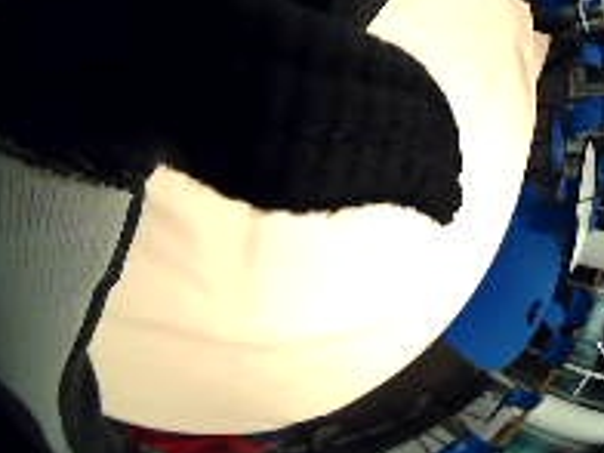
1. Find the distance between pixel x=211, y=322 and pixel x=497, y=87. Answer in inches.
~20.7 inches
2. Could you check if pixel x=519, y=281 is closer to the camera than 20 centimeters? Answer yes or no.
No
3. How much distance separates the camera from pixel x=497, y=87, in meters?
~0.263 meters
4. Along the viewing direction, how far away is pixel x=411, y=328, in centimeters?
~31.9 centimeters
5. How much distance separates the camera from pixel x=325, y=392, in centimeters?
~28.6 centimeters
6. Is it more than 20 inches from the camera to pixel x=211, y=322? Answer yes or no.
No
